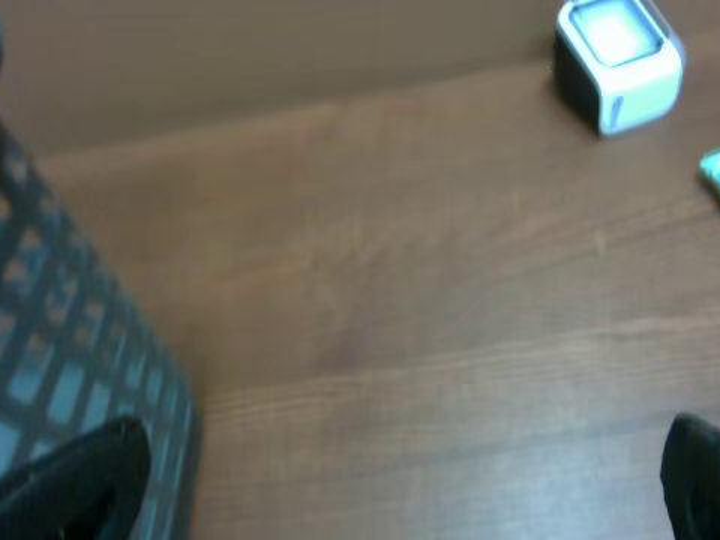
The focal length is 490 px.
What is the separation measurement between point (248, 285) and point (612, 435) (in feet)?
1.05

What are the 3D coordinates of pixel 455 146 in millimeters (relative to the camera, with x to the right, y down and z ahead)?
(103, -133, 519)

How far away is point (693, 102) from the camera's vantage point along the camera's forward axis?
1.606 feet

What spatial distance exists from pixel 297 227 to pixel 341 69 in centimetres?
23.5

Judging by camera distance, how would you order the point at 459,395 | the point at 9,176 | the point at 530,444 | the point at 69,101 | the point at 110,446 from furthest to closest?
the point at 69,101 > the point at 459,395 > the point at 530,444 > the point at 9,176 > the point at 110,446

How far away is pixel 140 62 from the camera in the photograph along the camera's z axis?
0.59 m

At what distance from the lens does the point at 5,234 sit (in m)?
0.18

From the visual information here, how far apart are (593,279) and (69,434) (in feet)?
1.19

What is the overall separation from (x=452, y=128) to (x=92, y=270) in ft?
1.34

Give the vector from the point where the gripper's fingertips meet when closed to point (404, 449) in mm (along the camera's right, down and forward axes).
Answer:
(25, 90, 241)

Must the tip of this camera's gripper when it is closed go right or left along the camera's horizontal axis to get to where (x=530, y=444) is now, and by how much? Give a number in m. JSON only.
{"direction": "right", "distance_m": 0.109}

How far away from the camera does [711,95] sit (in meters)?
0.49

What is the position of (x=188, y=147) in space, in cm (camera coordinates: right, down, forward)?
(-20.9, -15.0, 61.3)

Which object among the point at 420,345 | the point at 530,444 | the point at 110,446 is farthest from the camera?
the point at 420,345

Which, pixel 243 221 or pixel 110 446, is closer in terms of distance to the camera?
pixel 110 446

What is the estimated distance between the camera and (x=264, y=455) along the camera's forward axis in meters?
0.35

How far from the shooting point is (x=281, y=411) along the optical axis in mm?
373

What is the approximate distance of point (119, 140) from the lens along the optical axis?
65.7 centimetres

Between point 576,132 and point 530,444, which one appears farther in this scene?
point 576,132

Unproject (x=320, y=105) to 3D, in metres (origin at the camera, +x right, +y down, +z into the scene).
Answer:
(-0.048, -0.205, 0.615)

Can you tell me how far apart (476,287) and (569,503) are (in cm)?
17.6

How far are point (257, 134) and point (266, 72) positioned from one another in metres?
0.08

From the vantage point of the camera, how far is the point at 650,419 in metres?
0.31

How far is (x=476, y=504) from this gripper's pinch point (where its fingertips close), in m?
0.25

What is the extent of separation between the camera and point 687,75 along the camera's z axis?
0.52 m

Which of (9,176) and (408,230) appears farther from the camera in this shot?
(408,230)

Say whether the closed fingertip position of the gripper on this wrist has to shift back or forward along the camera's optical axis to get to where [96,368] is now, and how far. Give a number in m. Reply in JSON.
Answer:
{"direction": "forward", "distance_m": 0.143}
